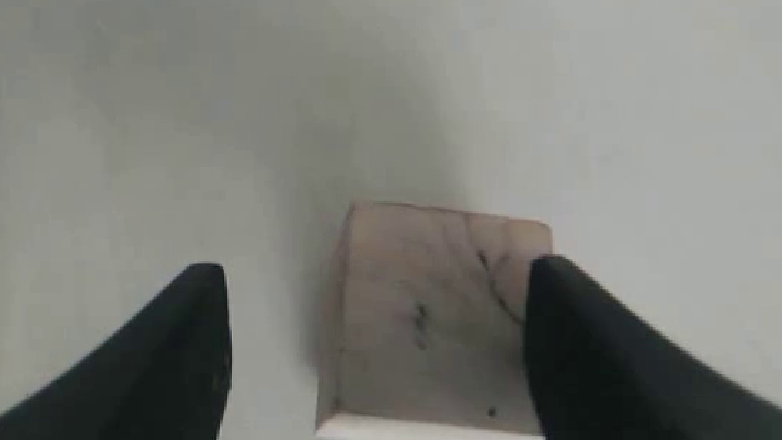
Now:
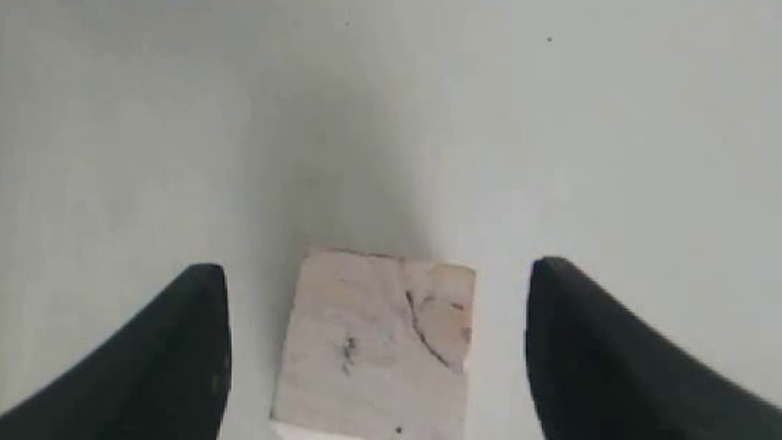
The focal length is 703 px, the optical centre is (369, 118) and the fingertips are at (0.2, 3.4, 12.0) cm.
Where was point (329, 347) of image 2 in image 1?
[397, 318]
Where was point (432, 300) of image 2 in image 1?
[508, 260]
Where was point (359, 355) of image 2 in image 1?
[433, 325]
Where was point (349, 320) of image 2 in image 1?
[416, 285]
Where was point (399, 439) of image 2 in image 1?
[494, 423]
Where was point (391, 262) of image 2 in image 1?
[455, 217]
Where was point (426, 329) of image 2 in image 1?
[506, 292]
